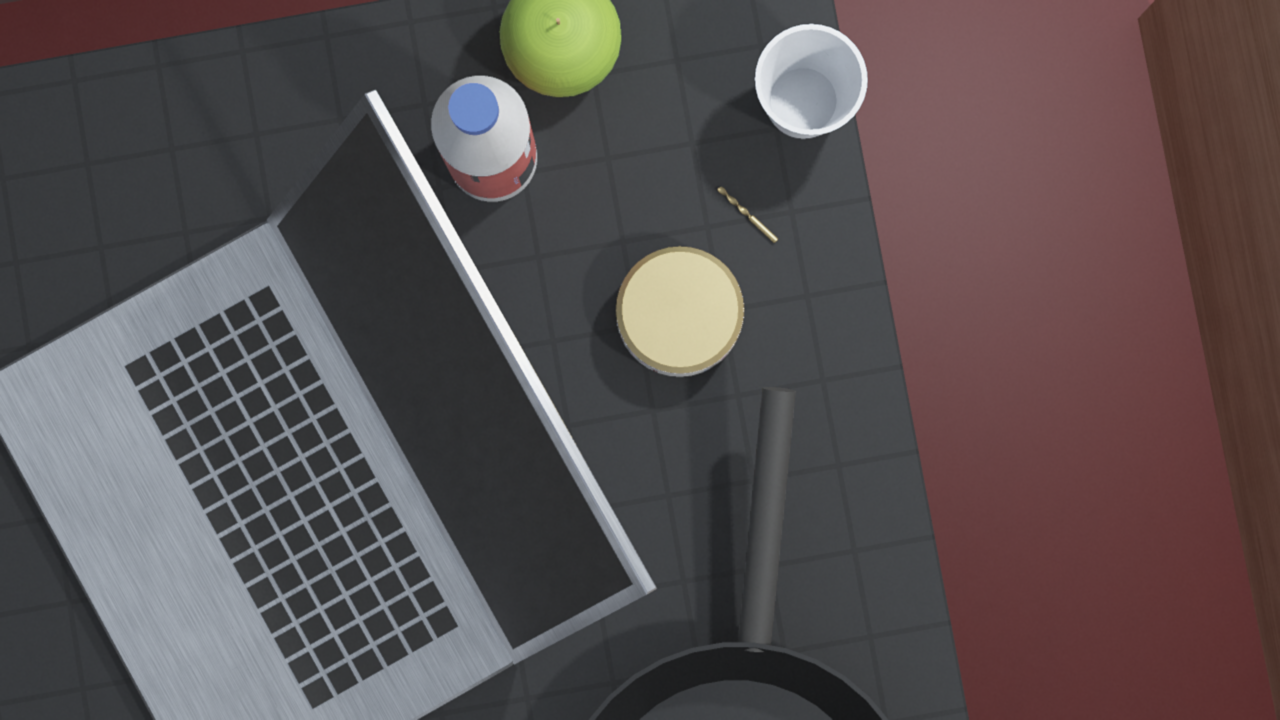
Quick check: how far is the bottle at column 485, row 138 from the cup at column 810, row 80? 0.27 m
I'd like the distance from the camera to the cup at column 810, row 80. 1.59 m
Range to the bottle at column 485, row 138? 1.43 m
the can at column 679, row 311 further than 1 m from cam Yes
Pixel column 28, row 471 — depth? 1.56 m
